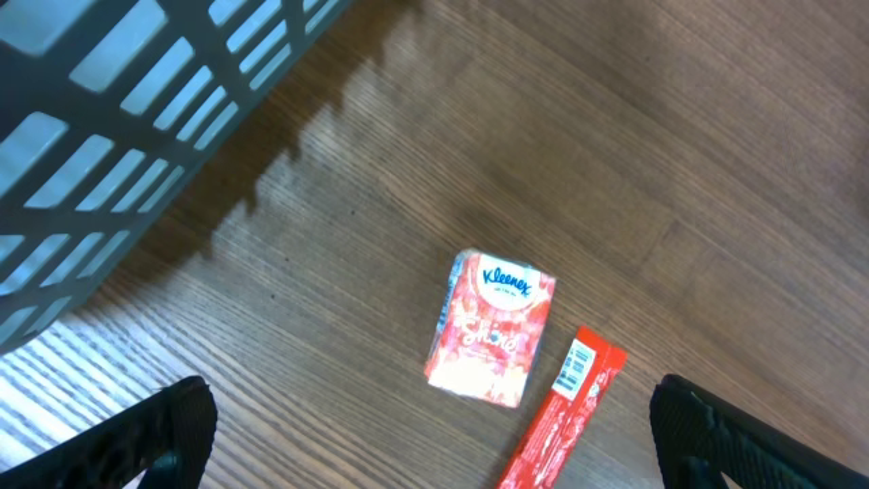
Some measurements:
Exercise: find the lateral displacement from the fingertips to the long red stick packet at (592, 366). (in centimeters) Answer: Approximately 9.7 cm to the right.
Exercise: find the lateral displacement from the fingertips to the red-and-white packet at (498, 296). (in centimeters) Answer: Approximately 3.4 cm to the right.
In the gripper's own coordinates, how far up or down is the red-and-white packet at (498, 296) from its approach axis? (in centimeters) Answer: You'd move 5.6 cm down.
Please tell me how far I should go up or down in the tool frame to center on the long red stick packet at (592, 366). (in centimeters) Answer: Move 11.3 cm down.
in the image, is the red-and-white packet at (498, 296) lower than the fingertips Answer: No.
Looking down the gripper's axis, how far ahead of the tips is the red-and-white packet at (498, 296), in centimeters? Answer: Around 12.9 cm to go.
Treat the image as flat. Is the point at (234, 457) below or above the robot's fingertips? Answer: The point at (234, 457) appears below the robot's fingertips in the image.
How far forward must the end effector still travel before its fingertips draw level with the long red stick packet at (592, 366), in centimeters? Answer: 14.0 cm along the approach axis.
